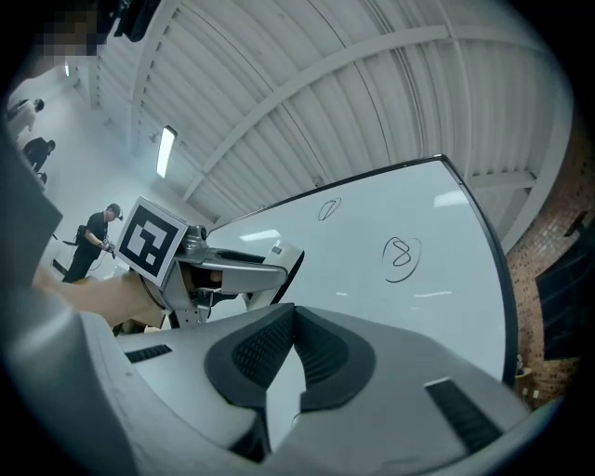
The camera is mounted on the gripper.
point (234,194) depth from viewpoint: 214.5 cm
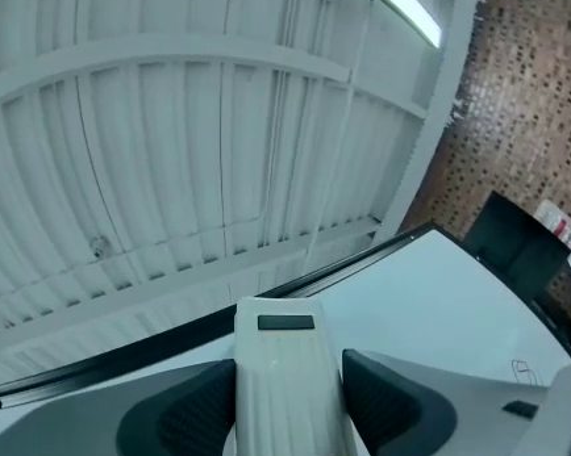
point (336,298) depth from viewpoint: 14.2 cm
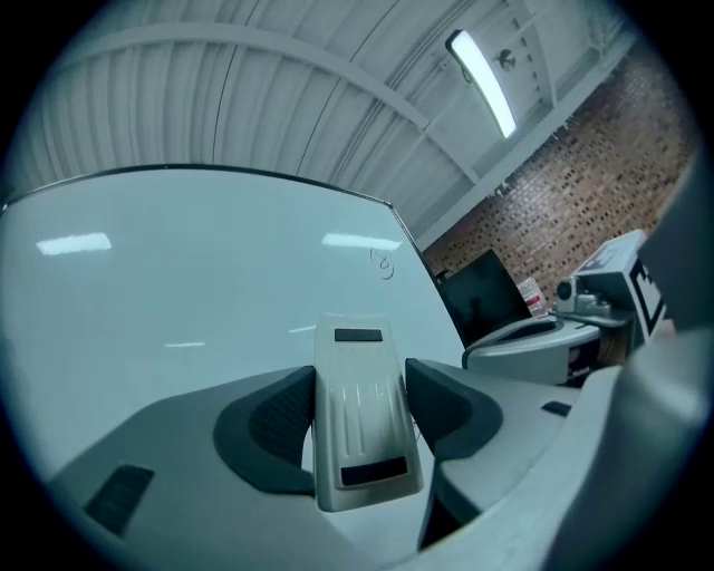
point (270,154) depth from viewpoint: 100.3 cm
